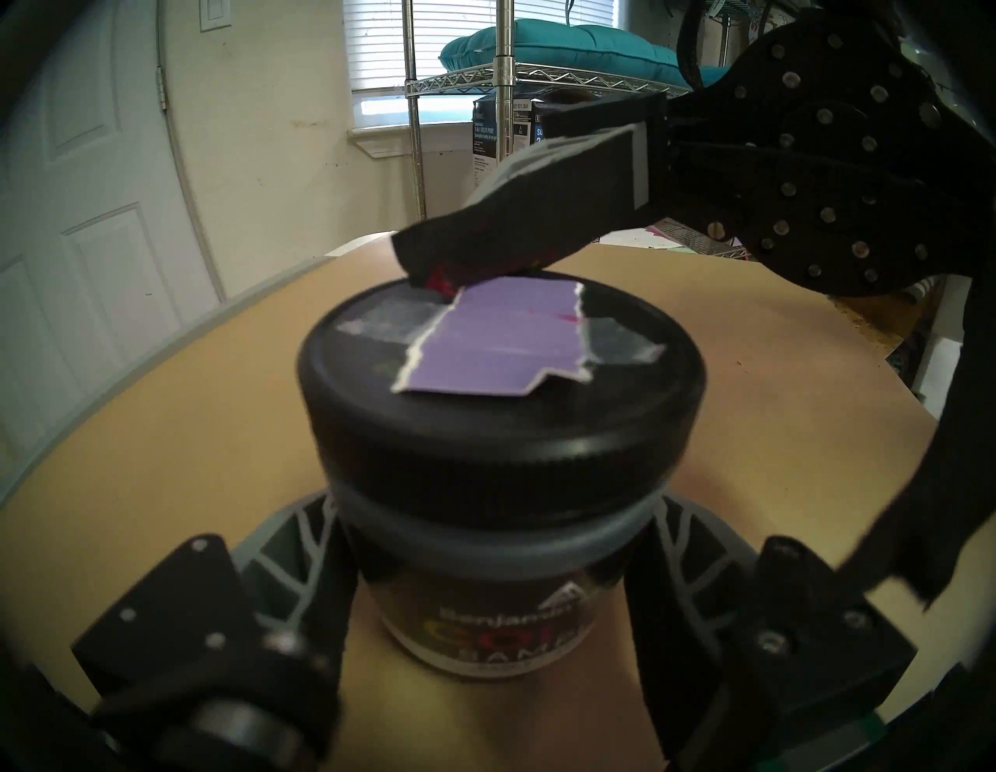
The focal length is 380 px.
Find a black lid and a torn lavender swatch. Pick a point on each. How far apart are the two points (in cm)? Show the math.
Black lid: at (572, 451), depth ≈ 4.9 cm
Torn lavender swatch: at (506, 333), depth ≈ 6.8 cm
Difference across the image ≈ 2.0 cm
Depth difference = 6.8 − 4.9 = 1.9 cm
Distance = √(difference across the image² + depth difference²) = √(2.0² + 1.9²) = 2.8 cm
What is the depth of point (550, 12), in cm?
92.1
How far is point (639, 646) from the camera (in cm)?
7.7
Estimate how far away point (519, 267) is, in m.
0.092
